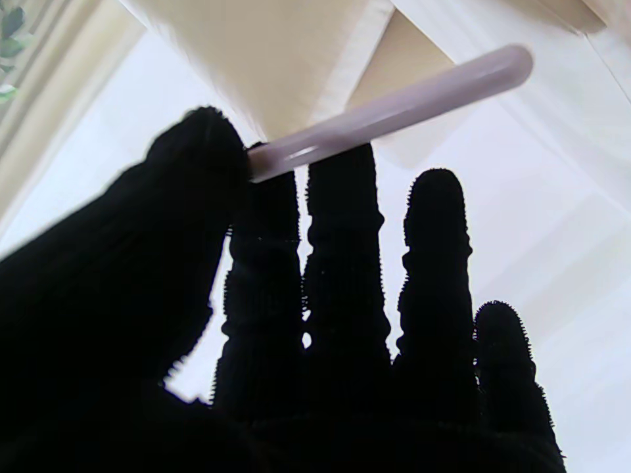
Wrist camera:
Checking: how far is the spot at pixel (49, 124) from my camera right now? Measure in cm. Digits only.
53.7
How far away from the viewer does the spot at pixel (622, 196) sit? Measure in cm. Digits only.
35.8
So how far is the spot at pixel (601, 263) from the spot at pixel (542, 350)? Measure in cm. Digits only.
11.7
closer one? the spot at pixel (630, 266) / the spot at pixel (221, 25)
spot at pixel (630, 266)
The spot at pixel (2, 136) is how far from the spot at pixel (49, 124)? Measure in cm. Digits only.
8.9
